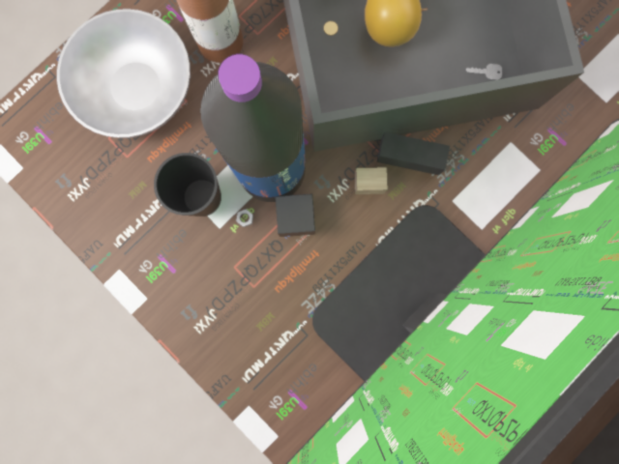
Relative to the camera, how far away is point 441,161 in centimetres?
66.4

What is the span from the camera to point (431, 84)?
0.71m

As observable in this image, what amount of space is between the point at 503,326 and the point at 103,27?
609 mm

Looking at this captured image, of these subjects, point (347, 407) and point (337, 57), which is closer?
point (347, 407)

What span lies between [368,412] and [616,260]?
9.08 inches

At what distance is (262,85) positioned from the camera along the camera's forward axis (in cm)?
40.8

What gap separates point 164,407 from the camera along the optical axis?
4.921ft

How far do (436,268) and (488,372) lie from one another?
15.16 inches

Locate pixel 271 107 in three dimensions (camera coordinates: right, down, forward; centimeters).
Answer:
(-3.0, -9.9, 42.7)

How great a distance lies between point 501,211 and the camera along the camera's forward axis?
69.1 centimetres

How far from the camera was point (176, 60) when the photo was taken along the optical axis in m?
0.69

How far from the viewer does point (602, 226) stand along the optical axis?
33.4 centimetres

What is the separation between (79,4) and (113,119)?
1.16 m

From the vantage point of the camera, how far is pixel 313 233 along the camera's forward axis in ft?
2.21

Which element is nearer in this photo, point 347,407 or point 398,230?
point 347,407

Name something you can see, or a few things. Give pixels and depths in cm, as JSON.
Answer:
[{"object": "block", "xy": [295, 215], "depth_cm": 64.6}, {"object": "cup", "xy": [188, 186], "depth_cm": 69.1}]

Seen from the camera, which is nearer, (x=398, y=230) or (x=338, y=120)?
(x=338, y=120)

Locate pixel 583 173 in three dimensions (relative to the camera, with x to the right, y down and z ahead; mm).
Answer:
(245, -52, 481)
